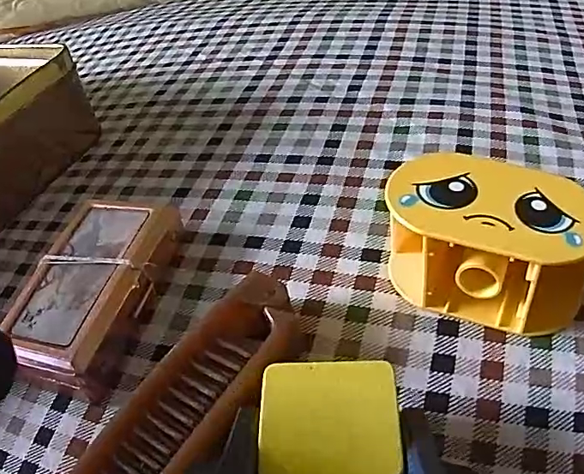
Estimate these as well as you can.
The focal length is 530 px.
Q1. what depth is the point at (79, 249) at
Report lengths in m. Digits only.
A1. 0.17

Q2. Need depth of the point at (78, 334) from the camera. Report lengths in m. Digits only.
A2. 0.14

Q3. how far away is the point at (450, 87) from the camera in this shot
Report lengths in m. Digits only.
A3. 0.24

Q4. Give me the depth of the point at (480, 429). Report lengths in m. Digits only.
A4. 0.12

